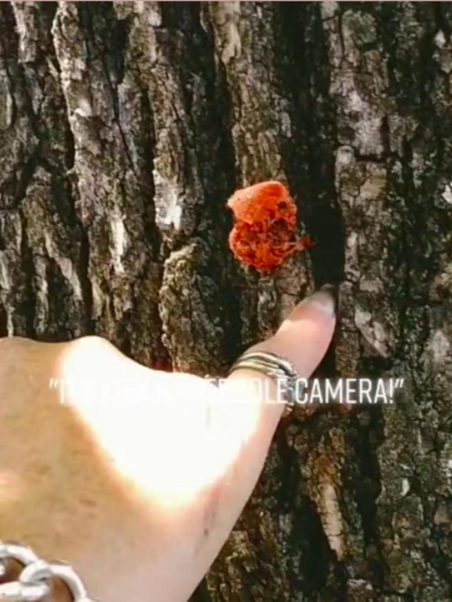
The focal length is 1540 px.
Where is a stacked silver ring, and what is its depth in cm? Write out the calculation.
Position in the image: (272, 371)
Endpoints: (243, 353), (296, 386)
Apparent span = √((296 − 243)² + (386 − 353)²) = 62 px
Physical span ≈ 1.9 cm
Depth = focal length × physical span ÷ apparent span = 1540 × 1.9 ÷ 62 = 47.2 cm
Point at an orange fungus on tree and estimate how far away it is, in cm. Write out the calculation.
Position in the image: (265, 226)
Endpoints: (259, 184), (271, 270)
Apparent span = √((271 − 259)² + (270 − 184)²) = 87 px
Physical span ≈ 2.9 cm
Depth = focal length × physical span ÷ apparent span = 1540 × 2.9 ÷ 87 = 51.3 cm
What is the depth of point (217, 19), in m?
0.497
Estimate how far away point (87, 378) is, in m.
0.462
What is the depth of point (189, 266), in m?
0.518
